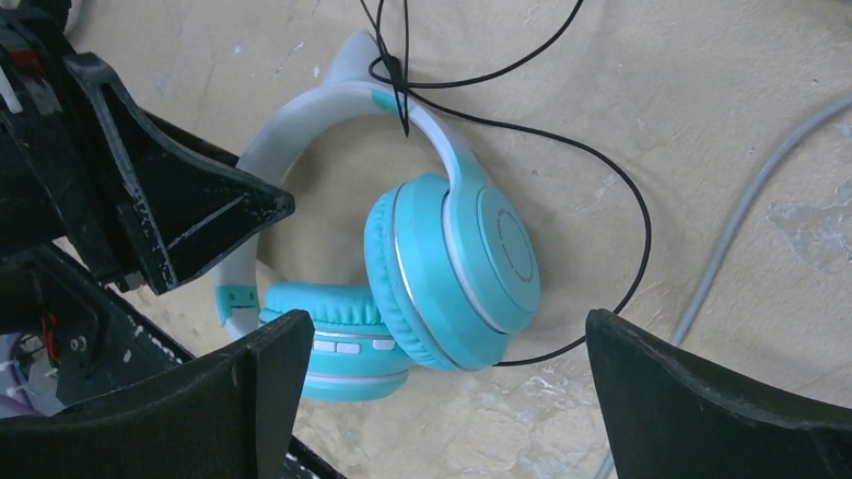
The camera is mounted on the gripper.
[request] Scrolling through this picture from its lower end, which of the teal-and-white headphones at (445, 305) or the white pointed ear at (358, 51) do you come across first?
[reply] The teal-and-white headphones.
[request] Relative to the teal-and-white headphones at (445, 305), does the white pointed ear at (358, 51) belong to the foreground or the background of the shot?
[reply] The background.
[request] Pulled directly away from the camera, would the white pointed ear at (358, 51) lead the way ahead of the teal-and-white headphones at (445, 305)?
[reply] Yes.
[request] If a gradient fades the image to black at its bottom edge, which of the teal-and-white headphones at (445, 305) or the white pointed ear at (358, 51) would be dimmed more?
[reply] The teal-and-white headphones.
